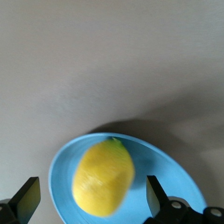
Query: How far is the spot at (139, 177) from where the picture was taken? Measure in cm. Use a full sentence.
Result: The spot at (139, 177) appears at a camera distance of 22.0 centimetres.
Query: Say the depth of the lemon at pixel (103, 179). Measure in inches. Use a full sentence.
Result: In camera coordinates, the lemon at pixel (103, 179) has a depth of 6.8 inches.
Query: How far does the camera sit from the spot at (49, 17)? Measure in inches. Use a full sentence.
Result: The distance from the camera to the spot at (49, 17) is 8.3 inches.
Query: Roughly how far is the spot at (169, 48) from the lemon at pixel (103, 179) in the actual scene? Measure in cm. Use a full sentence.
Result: The 3D distance between the spot at (169, 48) and the lemon at pixel (103, 179) comes to 14.1 centimetres.
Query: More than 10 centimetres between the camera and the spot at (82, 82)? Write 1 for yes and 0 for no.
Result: 1
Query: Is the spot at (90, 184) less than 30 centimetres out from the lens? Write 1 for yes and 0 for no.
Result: 1
